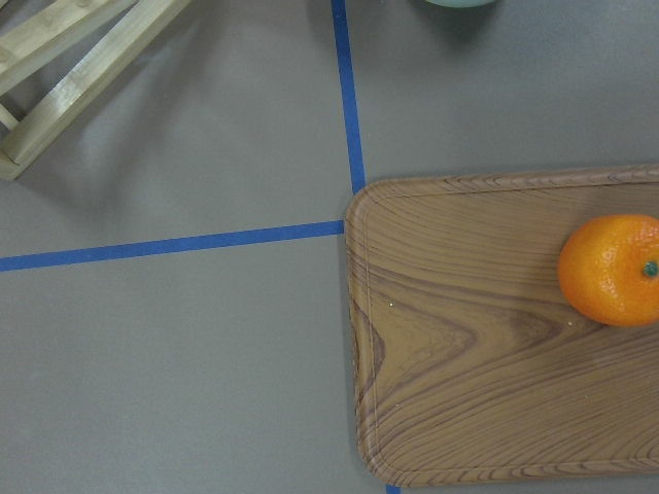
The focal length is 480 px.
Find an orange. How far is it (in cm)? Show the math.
Position in the image: (612, 270)
Edge pixels: (608, 215), (608, 324)
Apparent size = 324 - 215 = 109 px
True size ~ 6.8 cm
Depth = focal length * true size / apparent size = 480 * 6.8 / 109 = 29.9 cm
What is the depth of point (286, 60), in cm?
35.6
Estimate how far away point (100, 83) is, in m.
0.347
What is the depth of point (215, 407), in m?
0.346
